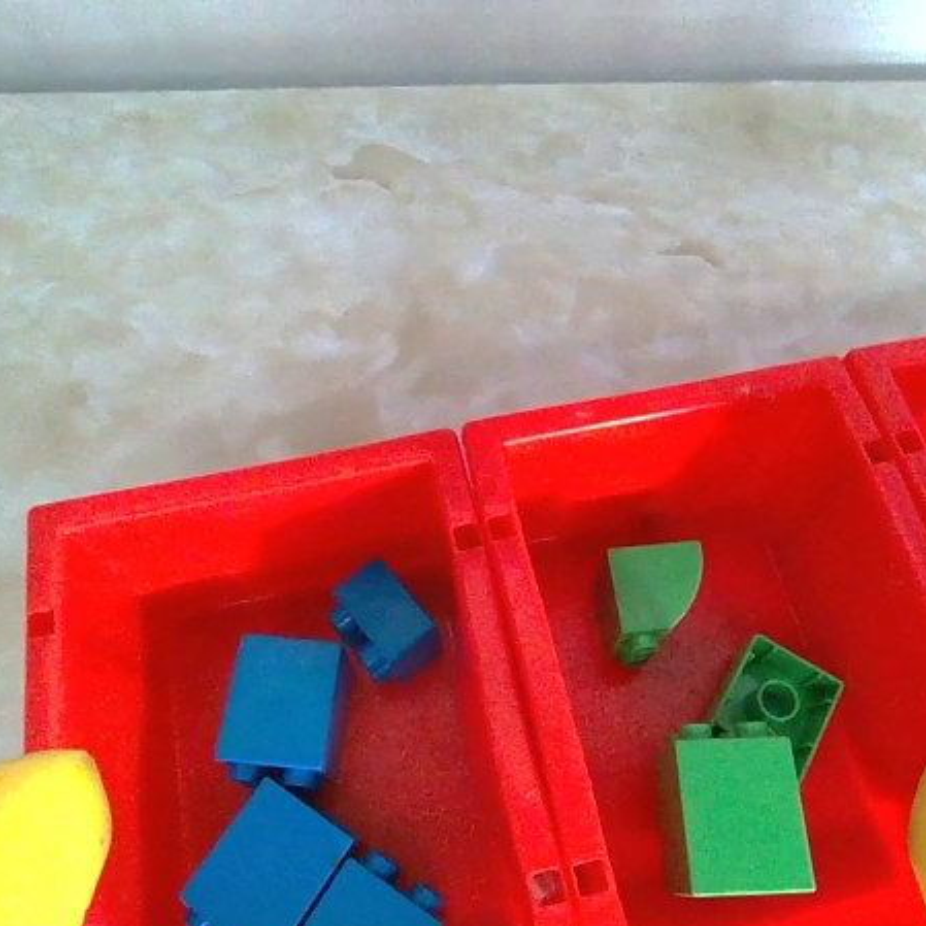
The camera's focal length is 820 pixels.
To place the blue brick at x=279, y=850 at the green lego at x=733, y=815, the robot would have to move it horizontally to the right in the image.
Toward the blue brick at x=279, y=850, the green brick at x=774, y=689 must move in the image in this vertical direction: down.
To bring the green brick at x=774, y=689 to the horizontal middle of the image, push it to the left.
